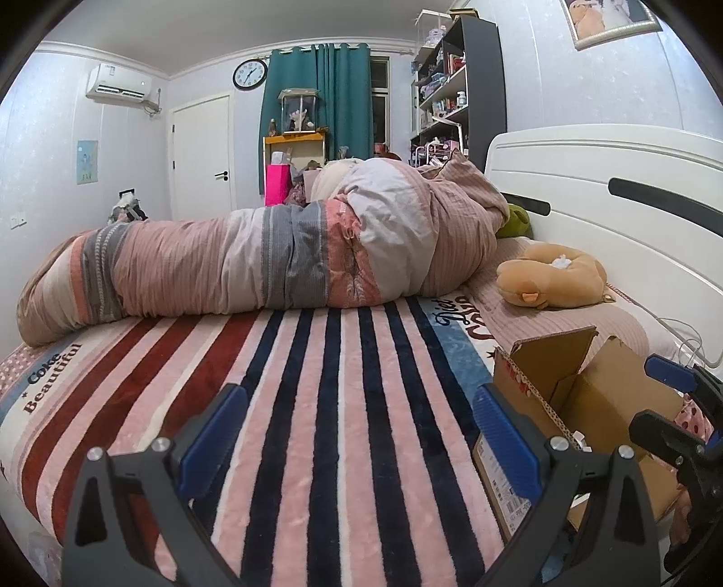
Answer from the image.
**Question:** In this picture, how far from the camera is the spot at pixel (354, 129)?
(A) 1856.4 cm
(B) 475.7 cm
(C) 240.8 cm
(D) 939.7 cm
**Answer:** C

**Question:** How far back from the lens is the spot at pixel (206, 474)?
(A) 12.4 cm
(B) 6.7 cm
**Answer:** B

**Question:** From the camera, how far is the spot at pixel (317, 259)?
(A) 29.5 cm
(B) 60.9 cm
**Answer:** B

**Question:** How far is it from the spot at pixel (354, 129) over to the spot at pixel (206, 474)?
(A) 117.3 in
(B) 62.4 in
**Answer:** A

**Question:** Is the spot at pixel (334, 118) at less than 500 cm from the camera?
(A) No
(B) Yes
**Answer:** B

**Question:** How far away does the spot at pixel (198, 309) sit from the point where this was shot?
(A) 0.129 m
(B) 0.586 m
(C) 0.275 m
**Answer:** B

